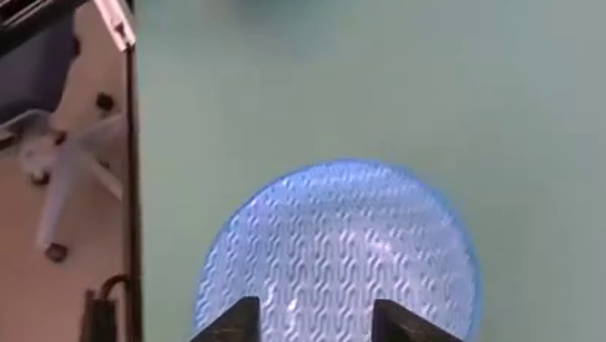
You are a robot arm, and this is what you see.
<question>Tell me the along-axis distance from the gripper's tips to the grey-blue patterned bowl at (345, 239).
1. 21.9 cm
2. 10.8 cm
3. 44.5 cm</question>
<answer>2. 10.8 cm</answer>
<question>hand lined up w/ the grey-blue patterned bowl at (345, 239) to within 5 cm?
1. Yes
2. No</question>
<answer>1. Yes</answer>
